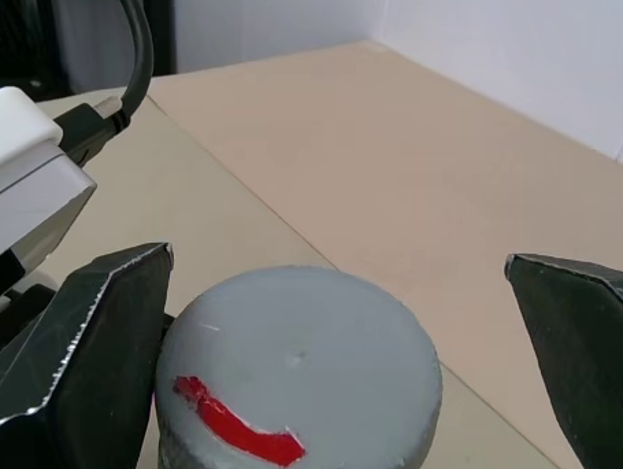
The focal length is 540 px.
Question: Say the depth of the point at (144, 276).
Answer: Approx. 8.0 cm.

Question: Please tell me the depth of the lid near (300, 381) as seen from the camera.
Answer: Approx. 8.5 cm.

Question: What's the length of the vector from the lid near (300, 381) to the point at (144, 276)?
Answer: Approx. 2.9 cm.

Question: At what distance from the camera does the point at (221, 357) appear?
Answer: Approx. 8.7 cm.

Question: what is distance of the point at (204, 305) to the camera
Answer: Approx. 9.6 cm.

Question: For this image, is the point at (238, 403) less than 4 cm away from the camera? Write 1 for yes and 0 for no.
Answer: 0

